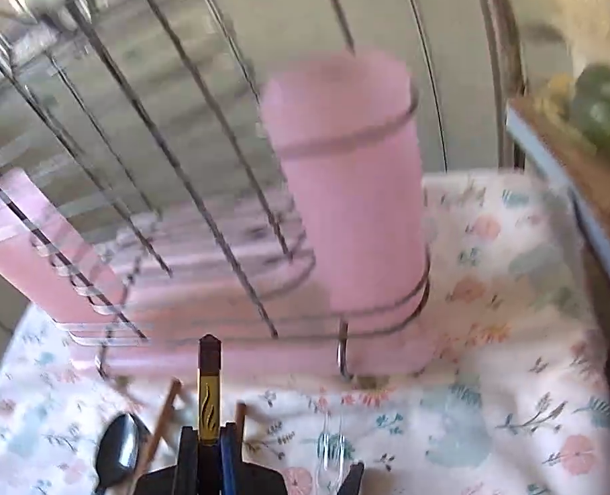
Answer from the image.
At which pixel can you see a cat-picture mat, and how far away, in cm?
I don't see the cat-picture mat anywhere in the frame.
Give a pixel on the spoon, and its distance along the optical axis in cm.
(123, 446), 22.5 cm
